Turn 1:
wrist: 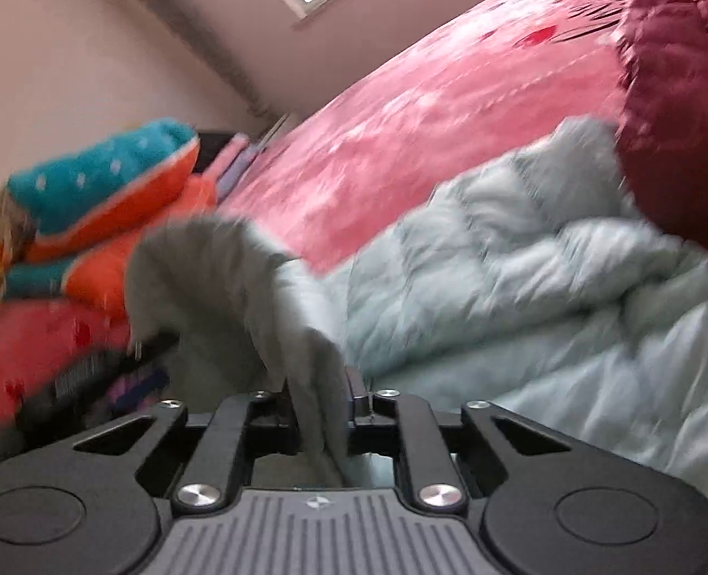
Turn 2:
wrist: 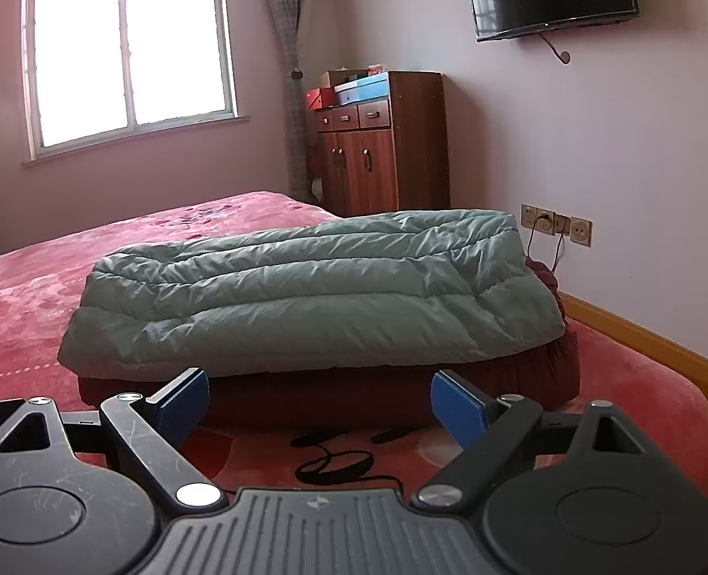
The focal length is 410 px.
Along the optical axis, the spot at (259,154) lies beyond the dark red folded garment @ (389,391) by 2086 millimeters.
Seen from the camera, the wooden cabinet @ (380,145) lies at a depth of 1682 millimeters.
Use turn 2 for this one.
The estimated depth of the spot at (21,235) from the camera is 1802 millimeters.
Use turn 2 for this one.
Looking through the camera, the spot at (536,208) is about 1334 millimeters away.
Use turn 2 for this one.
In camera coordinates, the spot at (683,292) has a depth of 862 millimeters.
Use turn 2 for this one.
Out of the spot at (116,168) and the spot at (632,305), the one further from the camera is the spot at (116,168).
